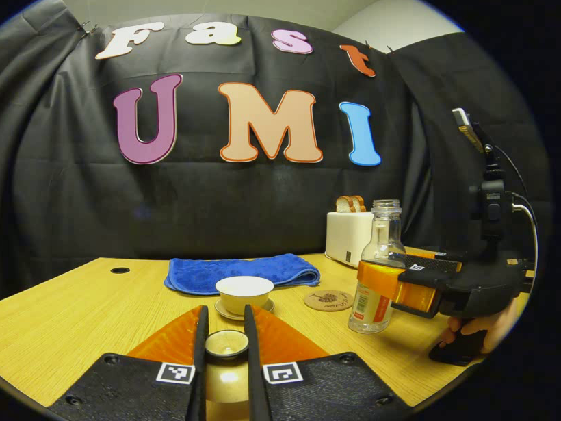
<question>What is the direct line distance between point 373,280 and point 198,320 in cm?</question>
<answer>18.4 centimeters</answer>
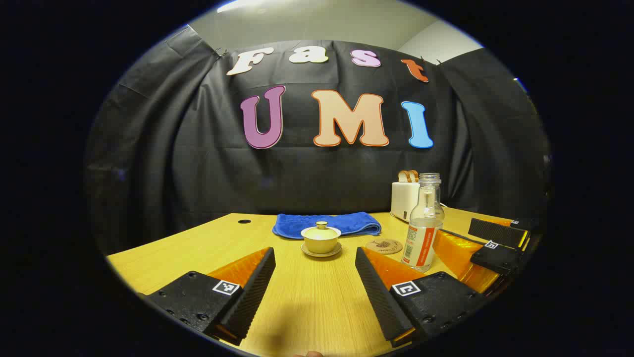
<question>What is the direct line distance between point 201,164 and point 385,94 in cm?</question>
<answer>100.9 centimeters</answer>
